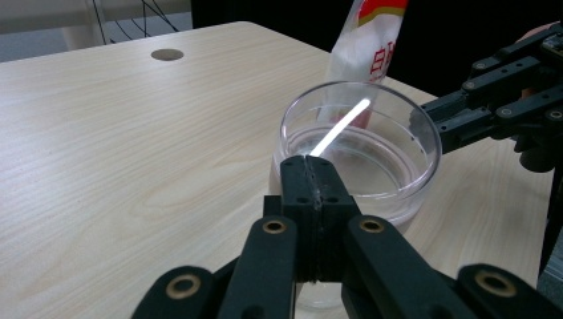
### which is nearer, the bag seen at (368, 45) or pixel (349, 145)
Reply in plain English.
Pixel (349, 145) is closest.

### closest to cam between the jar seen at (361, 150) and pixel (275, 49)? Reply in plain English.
The jar seen at (361, 150), I think.

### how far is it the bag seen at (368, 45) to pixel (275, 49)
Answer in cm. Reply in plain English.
33.9 cm

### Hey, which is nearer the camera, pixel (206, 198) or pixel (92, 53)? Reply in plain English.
Going with pixel (206, 198).

